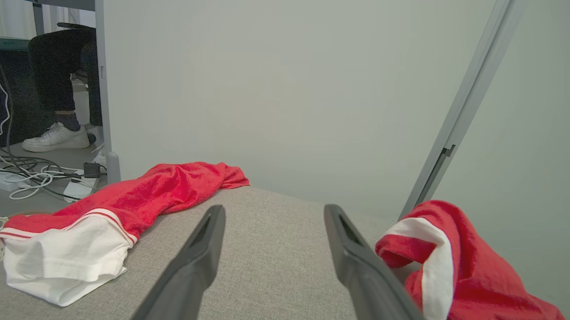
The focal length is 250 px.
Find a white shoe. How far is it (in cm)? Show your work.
Location: (58, 138)
Endpoints: (53, 124), (56, 149)
Span in the image = sqrt((56 - 53)**2 + (149 - 124)**2) = 25 px
Actual span ~ 13.0 cm
Depth = focal length * actual span / span in the image = 250 * 13.0 / 25 = 130.0 cm
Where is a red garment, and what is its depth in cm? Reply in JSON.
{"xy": [174, 186], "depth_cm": 38.8}
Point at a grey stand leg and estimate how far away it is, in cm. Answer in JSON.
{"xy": [38, 16], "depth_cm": 129.0}
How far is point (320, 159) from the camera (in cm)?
71.4
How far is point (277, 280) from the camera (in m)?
0.271
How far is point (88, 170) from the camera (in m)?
1.045
